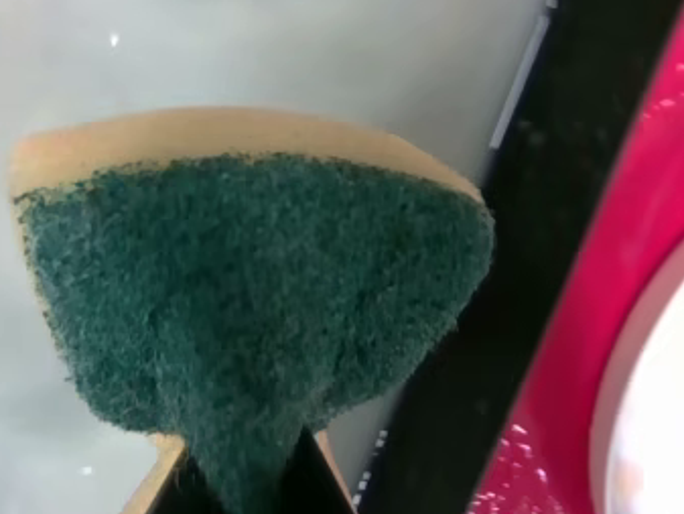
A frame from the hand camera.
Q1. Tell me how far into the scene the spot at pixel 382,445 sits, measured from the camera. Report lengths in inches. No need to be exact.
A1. It's roughly 8 inches from the lens.

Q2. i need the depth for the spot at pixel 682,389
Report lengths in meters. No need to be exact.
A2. Roughly 0.23 meters from the viewpoint.

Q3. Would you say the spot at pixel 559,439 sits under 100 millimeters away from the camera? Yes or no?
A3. No.

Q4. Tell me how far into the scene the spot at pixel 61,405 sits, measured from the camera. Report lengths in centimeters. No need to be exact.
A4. Somewhere near 17 centimeters.

